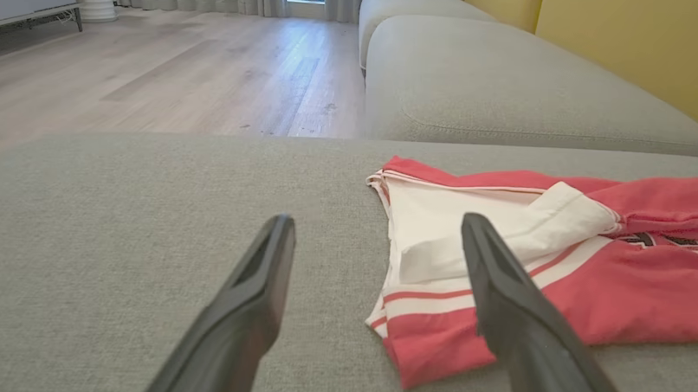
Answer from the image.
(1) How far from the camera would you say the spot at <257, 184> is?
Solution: 33.8 cm
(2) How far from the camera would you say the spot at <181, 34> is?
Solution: 267.0 cm
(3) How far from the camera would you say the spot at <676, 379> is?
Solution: 19.2 cm
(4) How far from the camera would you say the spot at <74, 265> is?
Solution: 25.3 cm
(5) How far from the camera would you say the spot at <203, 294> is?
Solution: 23.4 cm
